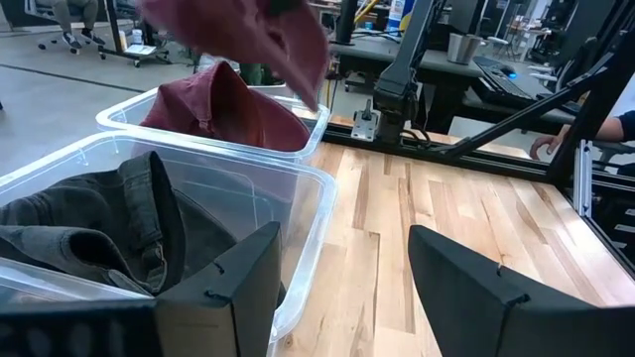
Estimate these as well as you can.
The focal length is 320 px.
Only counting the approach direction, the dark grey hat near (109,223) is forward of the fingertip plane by 0.177 meters.
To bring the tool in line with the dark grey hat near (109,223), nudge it left.
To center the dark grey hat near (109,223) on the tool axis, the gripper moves 0.213 meters left and 0.087 meters down.
